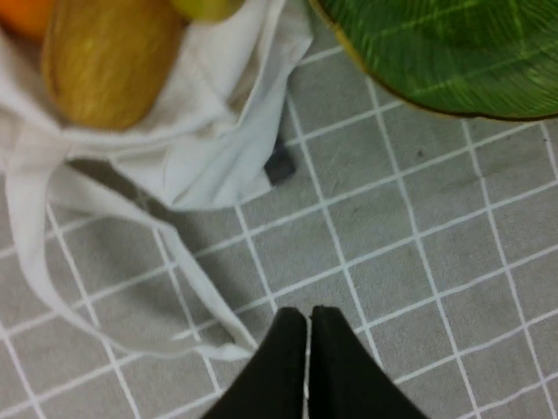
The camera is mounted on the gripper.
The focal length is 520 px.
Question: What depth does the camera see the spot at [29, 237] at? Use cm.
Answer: 25 centimetres

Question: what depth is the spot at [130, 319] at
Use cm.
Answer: 29 centimetres

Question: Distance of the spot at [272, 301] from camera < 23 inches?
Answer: yes

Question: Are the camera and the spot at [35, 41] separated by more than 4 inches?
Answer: yes

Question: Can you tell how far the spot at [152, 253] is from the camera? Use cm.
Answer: 29 centimetres

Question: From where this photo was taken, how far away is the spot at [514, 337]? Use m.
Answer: 0.32 metres

